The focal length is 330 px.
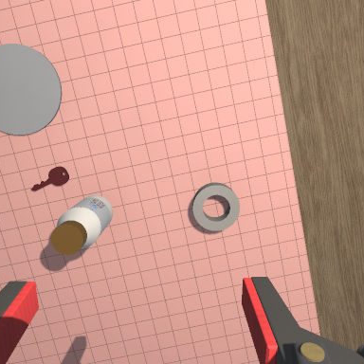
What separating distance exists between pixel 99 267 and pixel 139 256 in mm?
53

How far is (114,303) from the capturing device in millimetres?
431

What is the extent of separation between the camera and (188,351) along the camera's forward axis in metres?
0.442

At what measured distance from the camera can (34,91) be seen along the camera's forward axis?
0.384 m

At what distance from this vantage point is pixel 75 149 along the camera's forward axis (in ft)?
1.308

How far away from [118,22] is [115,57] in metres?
0.038

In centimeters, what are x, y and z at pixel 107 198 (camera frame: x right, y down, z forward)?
(-9.0, 2.0, 40.8)

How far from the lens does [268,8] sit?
110.4 centimetres

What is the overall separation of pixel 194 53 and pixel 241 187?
165 mm

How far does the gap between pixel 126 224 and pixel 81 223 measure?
9.6cm

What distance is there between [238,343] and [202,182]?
0.725 feet

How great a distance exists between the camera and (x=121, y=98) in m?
0.388

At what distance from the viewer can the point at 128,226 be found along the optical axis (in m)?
0.414

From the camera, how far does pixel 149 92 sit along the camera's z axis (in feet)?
1.269

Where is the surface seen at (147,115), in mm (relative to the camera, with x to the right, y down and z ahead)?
(-40, -78, 391)

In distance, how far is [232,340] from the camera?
438 millimetres

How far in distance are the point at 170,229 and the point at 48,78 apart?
22.6cm

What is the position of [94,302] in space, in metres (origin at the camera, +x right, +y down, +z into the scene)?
(-0.112, 0.154, 0.431)
